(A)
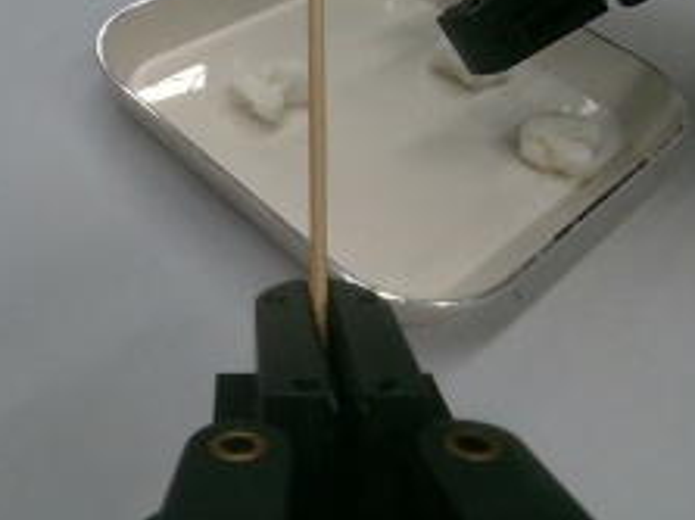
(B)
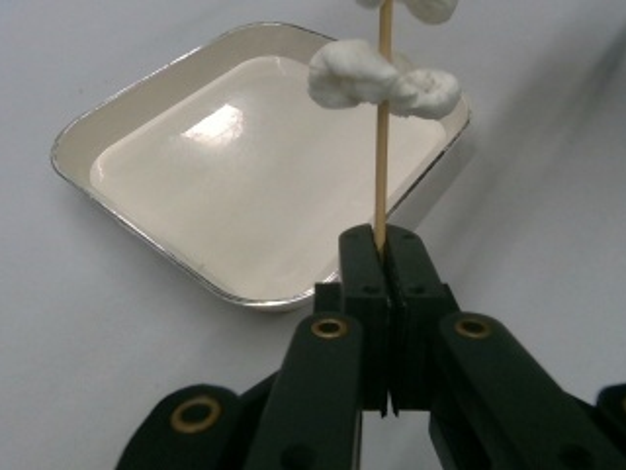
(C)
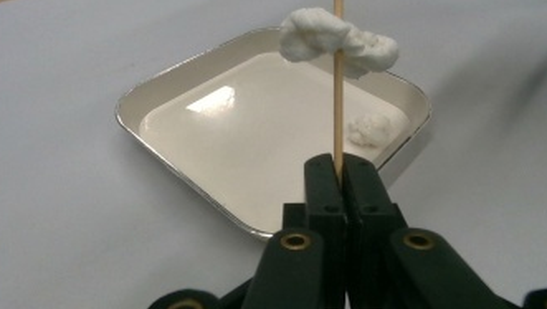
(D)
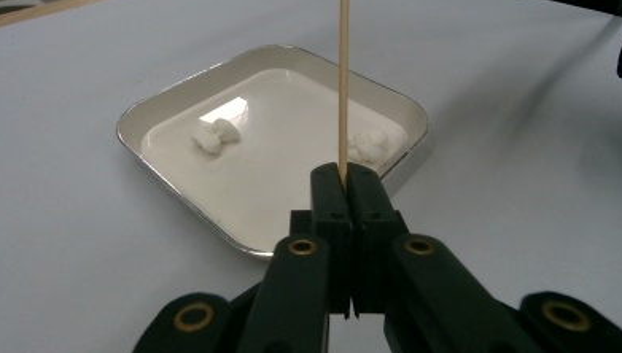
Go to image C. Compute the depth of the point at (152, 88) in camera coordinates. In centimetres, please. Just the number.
23.5

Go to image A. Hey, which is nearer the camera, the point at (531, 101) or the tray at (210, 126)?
tray at (210, 126)

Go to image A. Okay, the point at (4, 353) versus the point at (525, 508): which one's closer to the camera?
point at (525, 508)

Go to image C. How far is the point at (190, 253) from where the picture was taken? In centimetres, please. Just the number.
16.8

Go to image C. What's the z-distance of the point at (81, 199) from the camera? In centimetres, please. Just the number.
19.1

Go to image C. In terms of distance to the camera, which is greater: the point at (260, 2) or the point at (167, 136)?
point at (260, 2)

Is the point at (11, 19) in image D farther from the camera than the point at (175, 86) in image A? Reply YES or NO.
YES.

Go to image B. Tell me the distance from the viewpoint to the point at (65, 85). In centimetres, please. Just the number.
25.5

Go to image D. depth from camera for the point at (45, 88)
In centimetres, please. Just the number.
25.3

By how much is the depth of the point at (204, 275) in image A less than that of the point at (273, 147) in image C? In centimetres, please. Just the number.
3.5

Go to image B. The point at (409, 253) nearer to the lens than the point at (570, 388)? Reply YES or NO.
YES.

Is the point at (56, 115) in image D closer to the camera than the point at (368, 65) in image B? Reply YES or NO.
NO.

